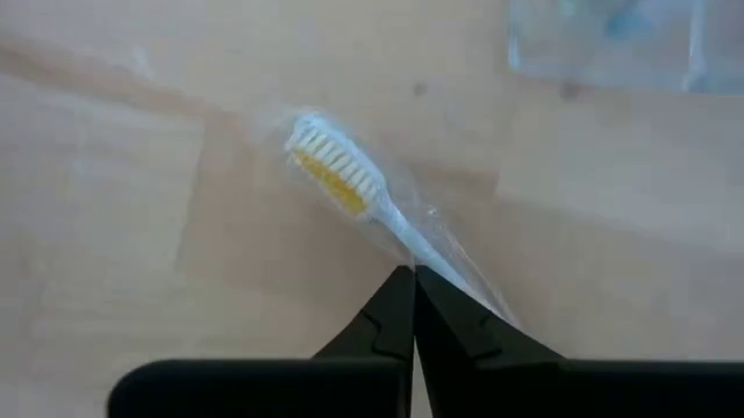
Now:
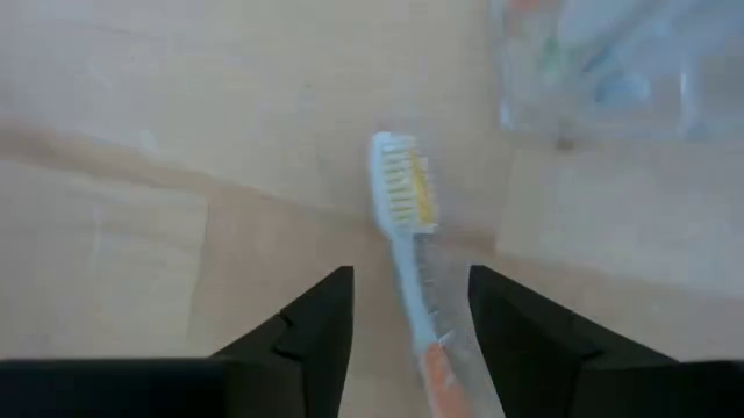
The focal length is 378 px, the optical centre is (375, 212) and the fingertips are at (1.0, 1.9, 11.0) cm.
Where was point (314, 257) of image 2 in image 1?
[308, 192]
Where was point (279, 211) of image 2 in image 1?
[273, 146]
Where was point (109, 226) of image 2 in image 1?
[94, 149]
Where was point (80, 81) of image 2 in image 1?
out of view
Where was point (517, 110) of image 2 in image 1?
[527, 52]
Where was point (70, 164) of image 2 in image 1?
[54, 80]
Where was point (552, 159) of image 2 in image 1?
[557, 105]
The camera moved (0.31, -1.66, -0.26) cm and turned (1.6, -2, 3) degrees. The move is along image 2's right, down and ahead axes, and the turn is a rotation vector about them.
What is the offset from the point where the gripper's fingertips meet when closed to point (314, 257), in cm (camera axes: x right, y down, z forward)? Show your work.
Same point in image 1: (308, 192)
Lens distortion: small
With the camera's turn undone = (308, 192) rotated by (-1.6, 2, -3) degrees = (321, 206)
Shift in y = 206 - 257 = -51 px
Pixels from centre = 206 - 212 = -6 px
Depth = (focal length * move down - pixels from centre * move ahead) / shift = (378 * (-1.66) - (-6) * (-0.26)) / (-51) = (-627.48 - 1.56) / (-51) = -629.04 / (-51) = 12.3 cm
Right of the camera = (x - centre x) * depth / focal length = (314 - 375) * 12.3 / 378 = -2.0 cm
Down from the camera = (y - centre y) * depth / focal length = (257 - 212) * 12.3 / 378 = 1.5 cm
From the fingertips = (right, down, depth) - fingertips = (-2.0, 1.5, 12.3) - (1.0, 1.9, 11.0) = (-3.0, -0.4, 1.3) cm
Between the fingers? maybe
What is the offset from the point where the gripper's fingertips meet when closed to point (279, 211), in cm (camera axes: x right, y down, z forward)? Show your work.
Same point in image 1: (273, 146)
Lens distortion: small
With the camera's turn undone = (273, 146) rotated by (-1.6, 2, -3) degrees = (284, 162)
Shift in y = 162 - 211 = -49 px
Pixels from centre = 162 - 212 = -50 px
Depth = (focal length * move down - pixels from centre * move ahead) / shift = (378 * (-1.66) - (-50) * (-0.26)) / (-49) = (-627.48 - 13) / (-49) = -640.48 / (-49) = 13.1 cm
Right of the camera = (x - centre x) * depth / focal length = (279 - 375) * 13.1 / 378 = -3.3 cm
Down from the camera = (y - centre y) * depth / focal length = (211 - 212) * 13.1 / 378 = 0.0 cm
From the fingertips = (right, down, depth) - fingertips = (-3.3, 0.0, 13.1) - (1.0, 1.9, 11.0) = (-4.3, -1.9, 2.1) cm
Between the fingers? no
